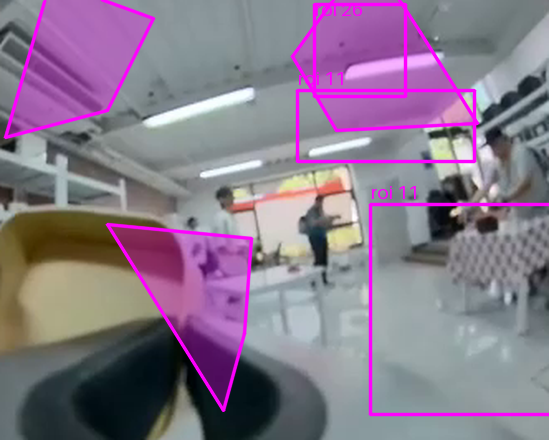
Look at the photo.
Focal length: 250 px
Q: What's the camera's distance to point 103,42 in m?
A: about 1.43 metres
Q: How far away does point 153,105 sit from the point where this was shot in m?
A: about 2.58 metres
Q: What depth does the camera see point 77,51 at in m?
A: about 1.16 metres
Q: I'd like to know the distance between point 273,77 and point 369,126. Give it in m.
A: about 2.53 metres
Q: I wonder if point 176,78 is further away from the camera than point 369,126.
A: no
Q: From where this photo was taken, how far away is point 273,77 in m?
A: about 2.60 metres
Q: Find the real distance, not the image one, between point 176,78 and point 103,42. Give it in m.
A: about 0.90 metres
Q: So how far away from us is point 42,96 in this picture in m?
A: about 1.32 metres
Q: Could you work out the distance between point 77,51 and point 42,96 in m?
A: about 0.60 metres
